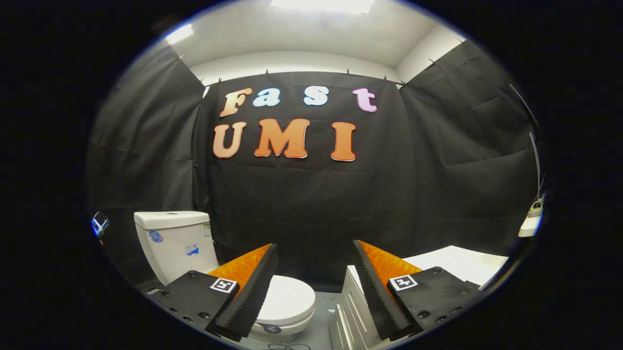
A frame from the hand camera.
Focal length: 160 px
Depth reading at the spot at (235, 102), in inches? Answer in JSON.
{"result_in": 49.6}

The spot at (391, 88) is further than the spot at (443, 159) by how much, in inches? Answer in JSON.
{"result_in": 11.1}

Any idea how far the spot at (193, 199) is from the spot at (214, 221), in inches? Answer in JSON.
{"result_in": 12.9}

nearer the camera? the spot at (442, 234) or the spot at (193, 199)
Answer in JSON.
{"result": "spot at (442, 234)"}

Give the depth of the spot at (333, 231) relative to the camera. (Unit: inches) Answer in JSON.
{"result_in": 42.9}

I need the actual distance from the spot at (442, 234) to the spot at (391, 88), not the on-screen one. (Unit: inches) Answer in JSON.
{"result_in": 61.3}

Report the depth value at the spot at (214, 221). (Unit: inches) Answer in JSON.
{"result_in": 47.9}

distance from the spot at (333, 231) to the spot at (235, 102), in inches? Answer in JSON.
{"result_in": 64.6}

